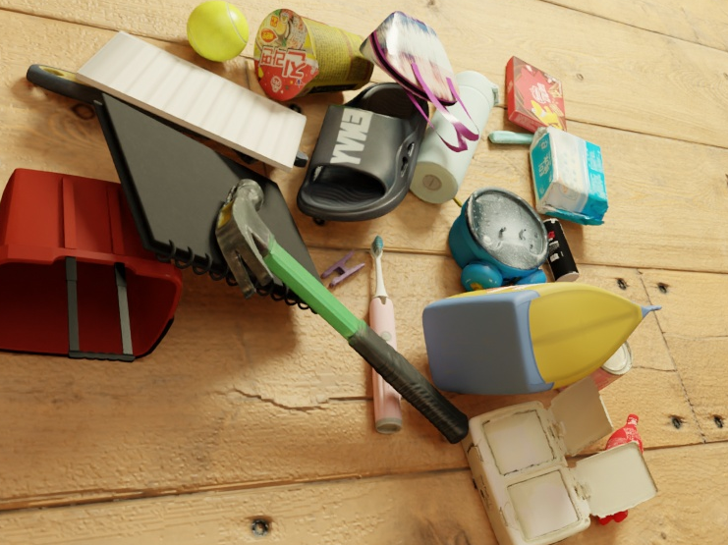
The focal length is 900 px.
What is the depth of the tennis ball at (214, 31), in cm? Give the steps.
Edges: (185, 31), (249, 31)
Physical size across the line of sight ≈ 7.0 cm
Size in pixels = 249 − 185 = 64 px
Depth = focal length × physical size ÷ size in pixels = 900 × 7.0 ÷ 64 = 98.4 cm
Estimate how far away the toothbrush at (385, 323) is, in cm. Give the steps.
Edges: (375, 238), (389, 434)
Physical size across the line of sight ≈ 20.1 cm
Size in pixels = √((389 − 375)² + (434 − 238)²) = 196 px
Depth = focal length × physical size ÷ size in pixels = 900 × 20.1 ÷ 196 = 92.3 cm
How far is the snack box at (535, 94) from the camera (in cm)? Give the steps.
Edges: (527, 62), (527, 130)
Physical size across the line of sight ≈ 9.7 cm
Size in pixels = 130 − 62 = 68 px
Depth = focal length × physical size ÷ size in pixels = 900 × 9.7 ÷ 68 = 128.4 cm
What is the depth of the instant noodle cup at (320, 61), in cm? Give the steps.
Edges: (254, 65), (374, 65)
Physical size across the line of sight ≈ 13.9 cm
Size in pixels = 374 − 254 = 120 px
Depth = focal length × physical size ÷ size in pixels = 900 × 13.9 ÷ 120 = 104.2 cm
